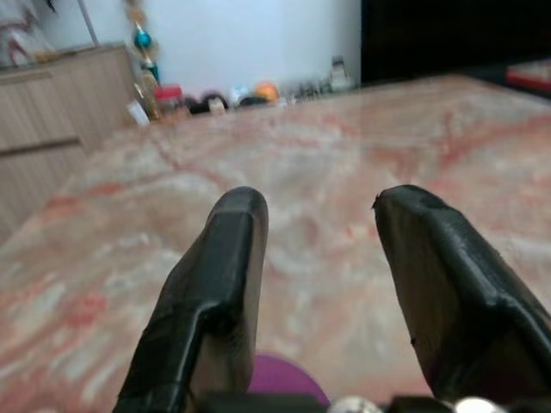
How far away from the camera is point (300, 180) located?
48.0cm

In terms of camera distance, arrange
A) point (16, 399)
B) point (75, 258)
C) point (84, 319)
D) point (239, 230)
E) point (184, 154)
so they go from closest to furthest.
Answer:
point (239, 230) < point (16, 399) < point (84, 319) < point (75, 258) < point (184, 154)

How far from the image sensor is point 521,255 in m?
0.300

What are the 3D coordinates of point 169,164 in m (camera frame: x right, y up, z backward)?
(-0.186, 0.066, -0.605)

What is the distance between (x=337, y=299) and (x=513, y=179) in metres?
0.280

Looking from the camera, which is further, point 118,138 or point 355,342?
point 118,138

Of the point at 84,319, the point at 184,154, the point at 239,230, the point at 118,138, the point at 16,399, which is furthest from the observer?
the point at 118,138

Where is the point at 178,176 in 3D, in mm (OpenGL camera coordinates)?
(-156, 41, -554)

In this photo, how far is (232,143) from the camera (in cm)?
66.4

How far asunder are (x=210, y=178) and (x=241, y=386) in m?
0.472

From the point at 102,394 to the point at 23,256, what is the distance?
260mm

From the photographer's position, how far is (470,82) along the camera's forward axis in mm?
847

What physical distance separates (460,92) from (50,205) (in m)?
0.838

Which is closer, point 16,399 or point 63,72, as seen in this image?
point 16,399

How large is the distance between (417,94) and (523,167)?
44.6 cm

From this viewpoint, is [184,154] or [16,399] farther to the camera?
[184,154]

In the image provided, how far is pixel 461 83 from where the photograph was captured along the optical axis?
0.848 m

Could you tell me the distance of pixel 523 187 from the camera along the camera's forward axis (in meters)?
0.389

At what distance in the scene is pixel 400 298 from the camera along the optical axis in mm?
88

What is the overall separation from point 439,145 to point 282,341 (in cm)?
39.4

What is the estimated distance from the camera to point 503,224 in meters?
0.338

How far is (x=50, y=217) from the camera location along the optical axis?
19.55 inches

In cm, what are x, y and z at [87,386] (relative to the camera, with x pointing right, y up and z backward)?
(-13.3, -13.0, -24.4)
